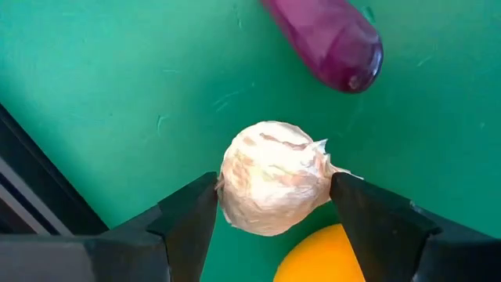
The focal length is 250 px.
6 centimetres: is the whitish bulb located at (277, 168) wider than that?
No

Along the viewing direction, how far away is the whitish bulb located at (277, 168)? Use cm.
Around 10.1 centimetres

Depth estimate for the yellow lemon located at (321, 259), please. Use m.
Around 0.108 metres

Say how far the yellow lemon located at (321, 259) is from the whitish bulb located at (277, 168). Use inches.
Around 1.8 inches

